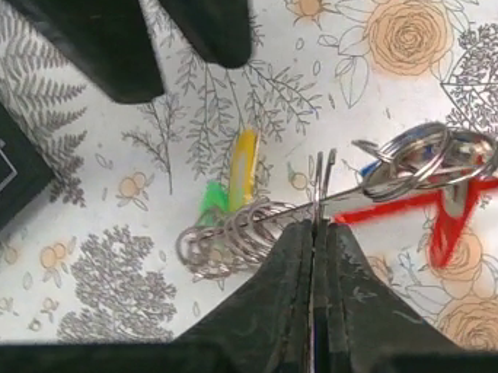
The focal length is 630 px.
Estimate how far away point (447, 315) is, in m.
0.29
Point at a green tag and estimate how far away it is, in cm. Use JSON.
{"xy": [216, 200], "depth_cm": 31.6}
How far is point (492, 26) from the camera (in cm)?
29.7
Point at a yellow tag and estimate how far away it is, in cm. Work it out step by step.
Location: (243, 166)
Opposite edges: (240, 209), (246, 128)
Span in the image = √((246 − 240)² + (209 − 128)²) = 81 px
Physical span ≈ 4.1 cm
Depth = focal length × physical span ÷ span in the image = 630 × 4.1 ÷ 81 = 31.9 cm
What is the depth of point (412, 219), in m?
0.30
